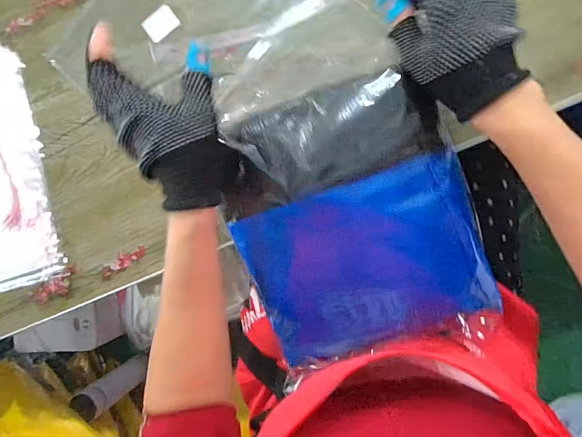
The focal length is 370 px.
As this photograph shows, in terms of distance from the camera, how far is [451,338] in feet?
1.380

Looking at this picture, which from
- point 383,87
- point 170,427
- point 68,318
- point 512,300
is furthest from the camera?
point 68,318

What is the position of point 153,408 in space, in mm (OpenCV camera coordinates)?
(-121, 166, 325)

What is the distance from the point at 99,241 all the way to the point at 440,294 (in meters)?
0.413

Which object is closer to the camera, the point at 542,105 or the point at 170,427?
the point at 542,105

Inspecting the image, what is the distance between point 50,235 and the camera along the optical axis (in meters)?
0.473

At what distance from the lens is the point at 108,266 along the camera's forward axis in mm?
464

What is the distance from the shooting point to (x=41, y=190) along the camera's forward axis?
470 millimetres

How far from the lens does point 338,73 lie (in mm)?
399

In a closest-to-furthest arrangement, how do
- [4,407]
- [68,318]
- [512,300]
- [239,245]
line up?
[239,245] < [512,300] < [4,407] < [68,318]

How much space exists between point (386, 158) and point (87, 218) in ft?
1.202

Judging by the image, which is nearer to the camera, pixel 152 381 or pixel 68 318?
pixel 152 381

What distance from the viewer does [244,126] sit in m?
0.357

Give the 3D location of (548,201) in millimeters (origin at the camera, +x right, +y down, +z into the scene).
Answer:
(205, -14, 295)

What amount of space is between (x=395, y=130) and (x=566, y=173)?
0.134 meters

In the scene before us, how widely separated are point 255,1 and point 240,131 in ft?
0.640

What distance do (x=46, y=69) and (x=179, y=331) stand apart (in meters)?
0.403

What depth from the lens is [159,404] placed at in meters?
0.323

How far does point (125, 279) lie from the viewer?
46.7cm

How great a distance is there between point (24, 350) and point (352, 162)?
898 mm

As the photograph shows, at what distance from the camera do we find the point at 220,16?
440 millimetres

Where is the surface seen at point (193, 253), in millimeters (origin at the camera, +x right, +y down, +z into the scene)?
(-80, 29, 303)

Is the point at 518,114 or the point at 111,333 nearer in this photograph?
the point at 518,114
